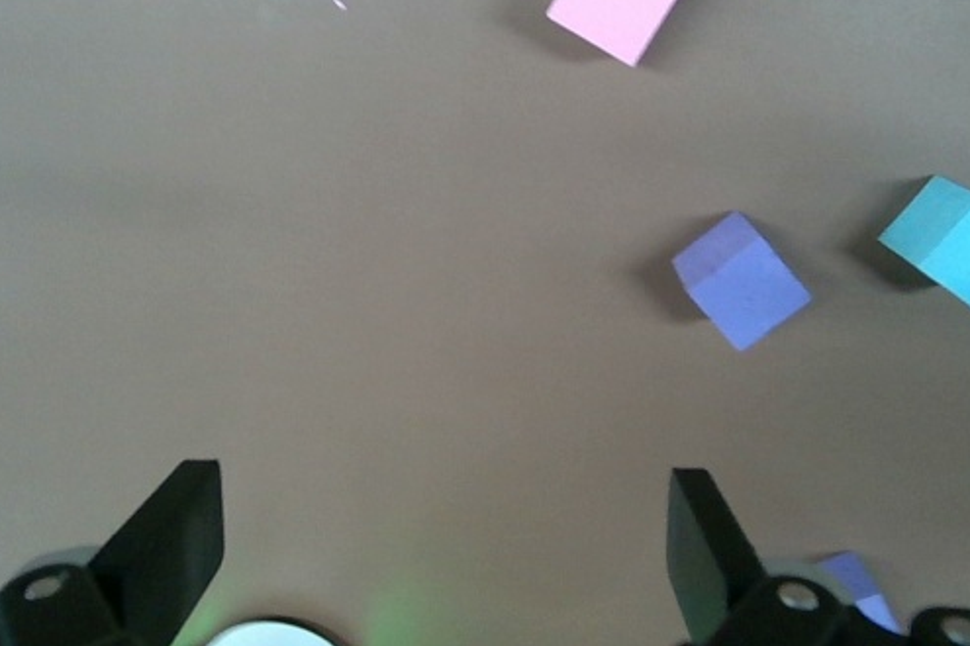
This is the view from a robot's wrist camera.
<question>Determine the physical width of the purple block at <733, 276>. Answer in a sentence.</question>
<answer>From the image, the width of the purple block at <733, 276> is estimated at 77mm.</answer>
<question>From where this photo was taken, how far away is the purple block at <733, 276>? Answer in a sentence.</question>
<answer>The purple block at <733, 276> sits 490mm from the camera.</answer>
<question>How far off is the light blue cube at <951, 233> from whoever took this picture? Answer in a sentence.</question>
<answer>The distance between the lens and the light blue cube at <951, 233> is 477mm.</answer>
